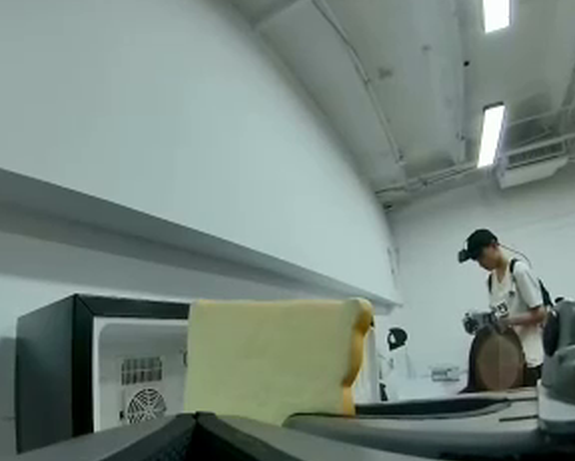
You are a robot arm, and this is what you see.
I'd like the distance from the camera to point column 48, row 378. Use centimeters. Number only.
23.9
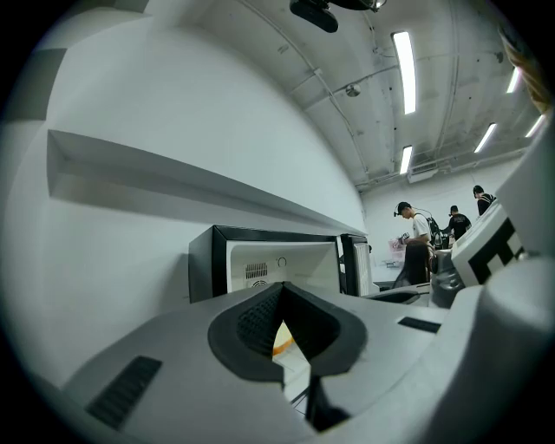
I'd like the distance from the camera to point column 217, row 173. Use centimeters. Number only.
42.5
